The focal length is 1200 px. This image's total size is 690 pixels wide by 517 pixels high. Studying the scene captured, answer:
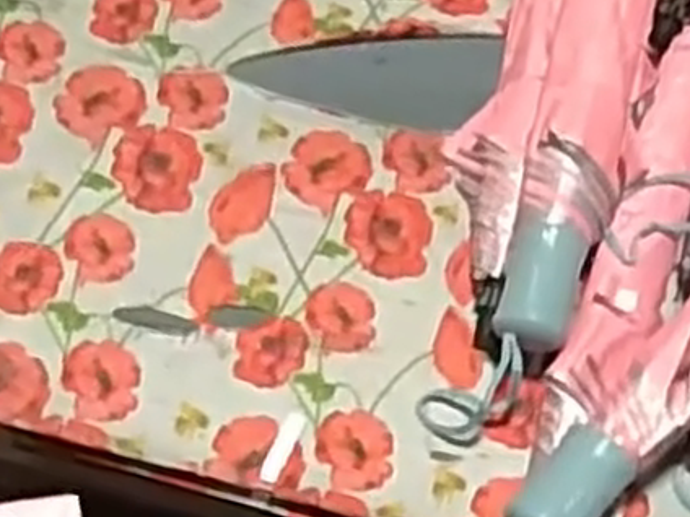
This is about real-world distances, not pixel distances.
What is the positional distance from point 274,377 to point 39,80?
22.7cm

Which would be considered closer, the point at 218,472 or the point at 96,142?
the point at 218,472

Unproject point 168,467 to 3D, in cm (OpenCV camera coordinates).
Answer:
(-8.9, 10.5, 59.8)

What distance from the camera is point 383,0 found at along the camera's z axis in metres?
0.740

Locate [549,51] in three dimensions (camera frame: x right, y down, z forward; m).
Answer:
(0.115, -0.117, 0.679)

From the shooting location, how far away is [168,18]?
72.0 centimetres

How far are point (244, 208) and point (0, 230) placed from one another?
13.2 centimetres

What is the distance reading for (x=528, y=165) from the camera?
0.642 meters

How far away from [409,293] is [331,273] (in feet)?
0.144

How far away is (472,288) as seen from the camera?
652 millimetres

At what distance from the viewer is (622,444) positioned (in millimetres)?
559

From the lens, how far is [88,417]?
0.605m

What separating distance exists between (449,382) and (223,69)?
23.2 centimetres

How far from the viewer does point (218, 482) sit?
0.602 metres

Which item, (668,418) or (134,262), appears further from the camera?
(134,262)

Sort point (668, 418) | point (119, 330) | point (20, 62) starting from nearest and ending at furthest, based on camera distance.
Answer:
point (668, 418), point (119, 330), point (20, 62)

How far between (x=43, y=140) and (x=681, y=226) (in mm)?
355

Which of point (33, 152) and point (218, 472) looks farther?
point (33, 152)

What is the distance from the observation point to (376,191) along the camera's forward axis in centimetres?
67.8

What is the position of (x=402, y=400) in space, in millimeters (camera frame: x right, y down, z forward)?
(30, 74, 621)

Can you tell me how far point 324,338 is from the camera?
635 mm

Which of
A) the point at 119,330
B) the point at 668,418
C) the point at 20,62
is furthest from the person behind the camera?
the point at 20,62

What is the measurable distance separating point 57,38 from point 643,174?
346mm
